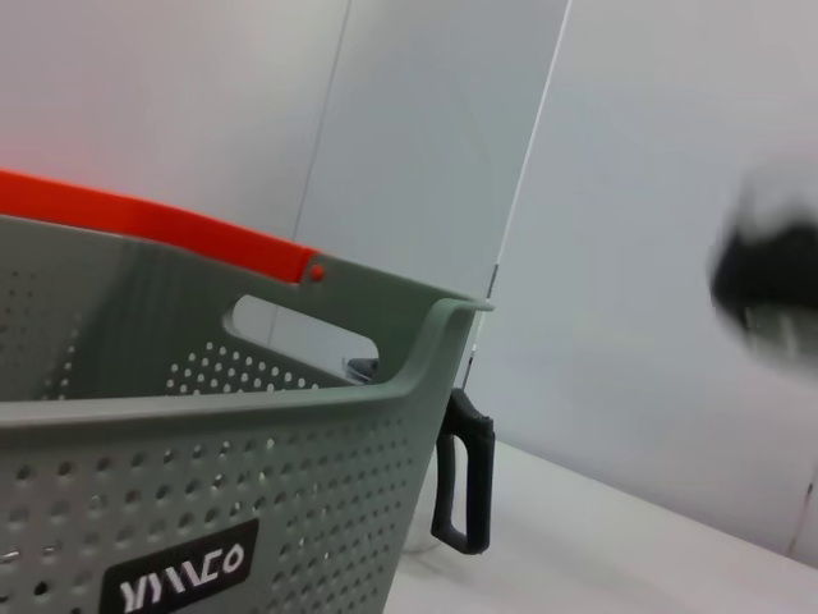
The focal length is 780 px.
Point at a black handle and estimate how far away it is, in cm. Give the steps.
Location: (464, 422)
Edges: (460, 551), (467, 397)
Size in the image = √((467 − 460)² + (551 − 397)²) = 154 px
Real size ≈ 10.3 cm
Distance from the camera = focal length × real size / size in the image = 780 × 10.3 / 154 = 52.2 cm
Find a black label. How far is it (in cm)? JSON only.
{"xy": [160, 582], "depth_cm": 22.2}
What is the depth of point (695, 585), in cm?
63.5
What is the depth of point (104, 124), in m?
0.459
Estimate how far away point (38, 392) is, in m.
0.451
